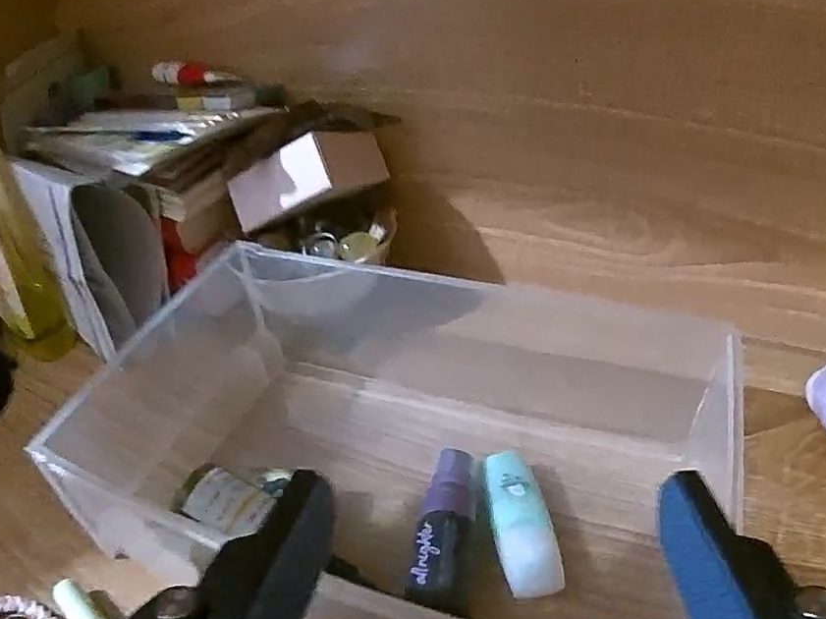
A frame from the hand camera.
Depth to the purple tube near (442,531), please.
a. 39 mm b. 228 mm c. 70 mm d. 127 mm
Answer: b
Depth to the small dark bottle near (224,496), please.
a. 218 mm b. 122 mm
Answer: a
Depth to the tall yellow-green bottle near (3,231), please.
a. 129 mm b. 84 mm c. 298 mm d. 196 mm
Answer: c
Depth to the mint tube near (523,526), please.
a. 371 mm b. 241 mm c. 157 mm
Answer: b
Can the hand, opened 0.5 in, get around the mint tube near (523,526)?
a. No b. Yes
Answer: a
